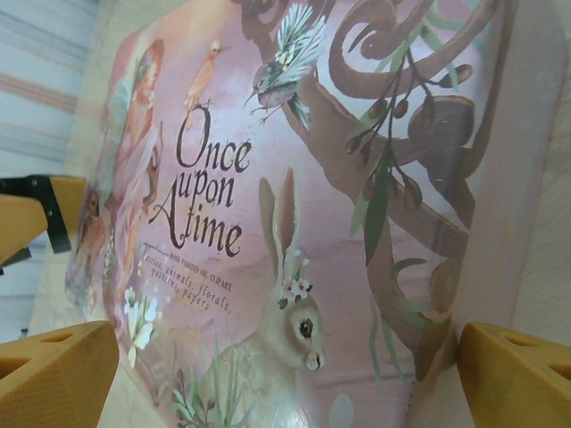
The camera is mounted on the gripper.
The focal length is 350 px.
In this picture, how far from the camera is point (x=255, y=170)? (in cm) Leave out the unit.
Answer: 11.0
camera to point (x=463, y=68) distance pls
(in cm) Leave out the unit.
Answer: 7.3
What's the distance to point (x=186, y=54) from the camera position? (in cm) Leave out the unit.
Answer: 15.7
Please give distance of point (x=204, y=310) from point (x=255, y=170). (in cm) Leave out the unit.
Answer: 4.9
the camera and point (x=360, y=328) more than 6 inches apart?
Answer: No
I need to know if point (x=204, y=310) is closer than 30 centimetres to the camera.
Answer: Yes
